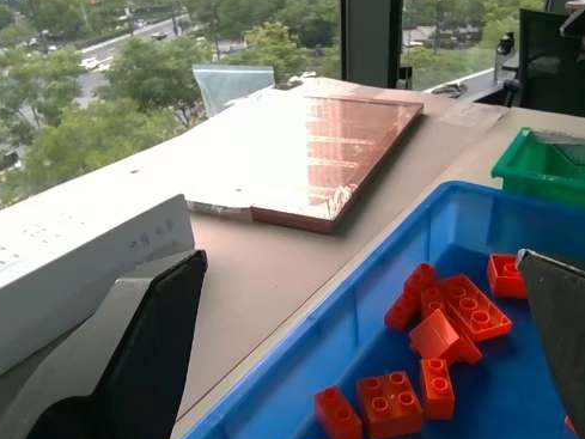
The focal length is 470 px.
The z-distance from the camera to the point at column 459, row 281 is thirteen inches.
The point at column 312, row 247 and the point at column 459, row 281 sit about five inches from each other.
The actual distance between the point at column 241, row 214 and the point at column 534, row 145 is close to twelve inches.
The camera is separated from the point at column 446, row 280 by thirteen inches.
